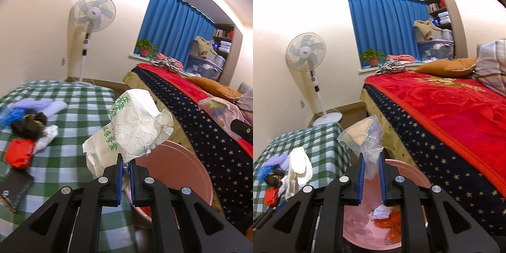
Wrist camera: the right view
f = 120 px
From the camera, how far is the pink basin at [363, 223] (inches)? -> About 13.6 in.
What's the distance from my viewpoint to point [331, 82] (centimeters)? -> Its depth is about 137.5 cm.
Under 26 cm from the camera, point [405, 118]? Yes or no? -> no
